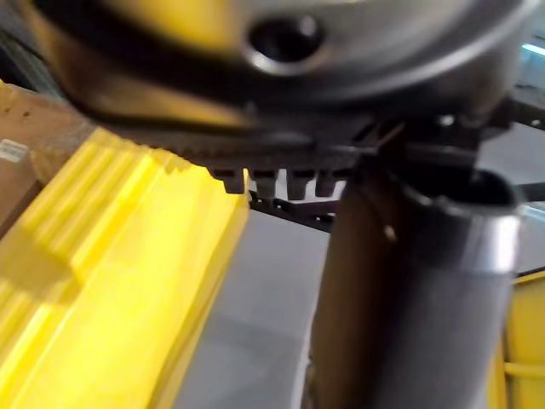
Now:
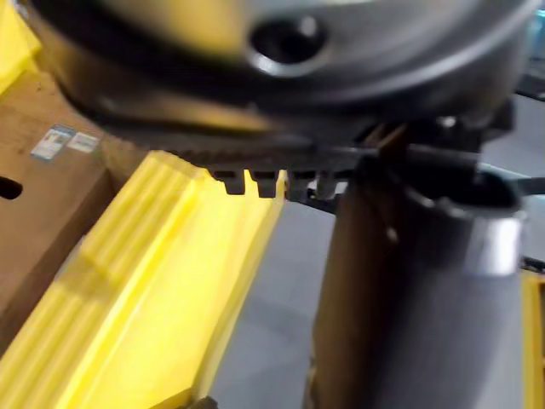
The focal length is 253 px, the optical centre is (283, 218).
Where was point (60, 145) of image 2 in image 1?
out of view
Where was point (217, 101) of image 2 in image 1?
on the gripper
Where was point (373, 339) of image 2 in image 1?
on the gripper
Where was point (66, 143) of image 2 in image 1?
out of view
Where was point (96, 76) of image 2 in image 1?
on the gripper
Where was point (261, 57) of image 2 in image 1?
moved
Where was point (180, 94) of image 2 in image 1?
on the gripper
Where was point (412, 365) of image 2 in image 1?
on the gripper
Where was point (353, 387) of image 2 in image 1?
on the gripper
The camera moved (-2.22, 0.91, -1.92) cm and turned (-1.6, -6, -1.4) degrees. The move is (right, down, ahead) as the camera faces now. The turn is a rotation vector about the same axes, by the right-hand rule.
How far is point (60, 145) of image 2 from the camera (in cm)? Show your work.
Same point in image 1: out of view, so can't triangulate
Estimated depth ≈ 39.0 cm
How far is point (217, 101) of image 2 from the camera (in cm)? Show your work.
Same point in image 1: it moves with the camera, so can't triangulate
Estimated depth ≈ 4.5 cm
